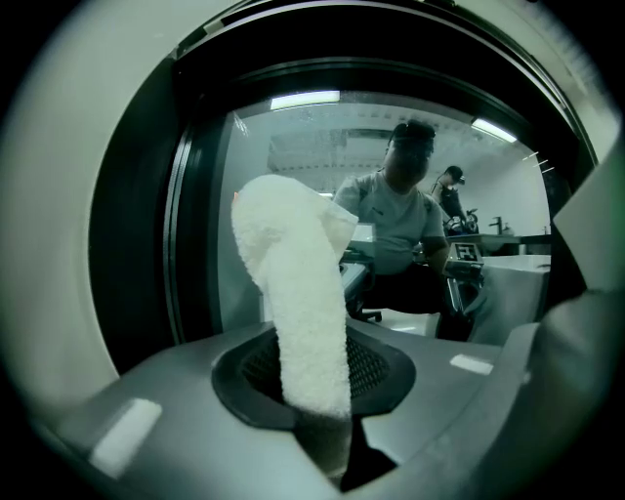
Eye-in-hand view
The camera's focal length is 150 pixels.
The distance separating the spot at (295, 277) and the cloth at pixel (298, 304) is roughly 0.5 in.
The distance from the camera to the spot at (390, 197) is 19.1 in.
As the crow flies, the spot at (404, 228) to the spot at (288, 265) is 21.8 in.
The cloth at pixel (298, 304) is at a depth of 2.5 in.
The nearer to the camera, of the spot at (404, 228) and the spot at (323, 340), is the spot at (323, 340).
